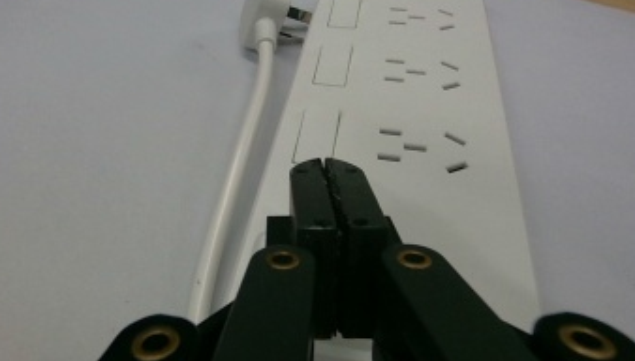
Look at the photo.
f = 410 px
Which one is farther, camera-wise: the spot at [109, 303] or the white power strip @ [416, 100]?
A. the spot at [109, 303]
B. the white power strip @ [416, 100]
B
When you look at this photo, can you tell me which of the two, the spot at [346, 132] or the spot at [555, 57], is positioned farther away from the camera that took it?
A. the spot at [346, 132]
B. the spot at [555, 57]
B
does the spot at [147, 279] sit closer to the lens than the spot at [312, 100] does
A. No
B. Yes
B
Compare the depth of the spot at [451, 249] and the spot at [79, 237]. Which is farther?
A. the spot at [451, 249]
B. the spot at [79, 237]
B
Let me check the distance from the spot at [312, 100] to the white power strip @ [416, 100].
A. 21 millimeters
B. 79 millimeters
C. 11 millimeters
D. 41 millimeters
D
Estimate the real-world distance between the spot at [346, 132] and the spot at [451, 249].
A. 90 millimeters
B. 55 millimeters
B
